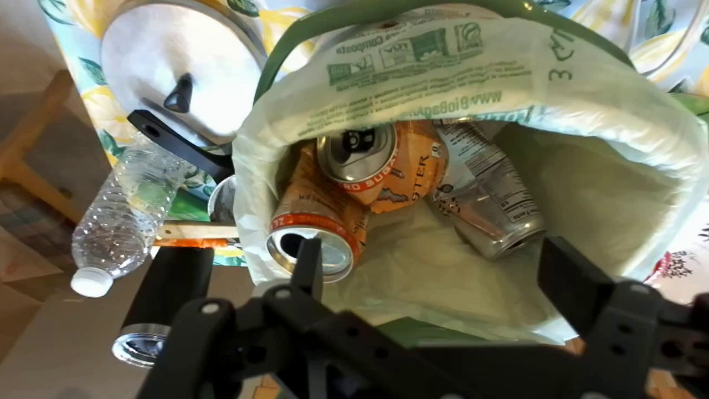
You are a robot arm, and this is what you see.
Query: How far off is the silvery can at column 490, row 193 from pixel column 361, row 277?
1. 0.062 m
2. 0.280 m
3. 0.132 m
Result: 3.
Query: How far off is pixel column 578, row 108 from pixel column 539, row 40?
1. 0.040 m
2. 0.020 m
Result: 1.
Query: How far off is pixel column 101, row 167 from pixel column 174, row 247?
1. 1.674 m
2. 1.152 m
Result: 2.
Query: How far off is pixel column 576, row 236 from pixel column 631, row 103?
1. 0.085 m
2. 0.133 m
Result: 2.
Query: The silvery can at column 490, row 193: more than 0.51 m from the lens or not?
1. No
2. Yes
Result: 1.
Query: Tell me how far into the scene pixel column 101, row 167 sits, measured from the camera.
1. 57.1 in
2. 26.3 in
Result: 1.
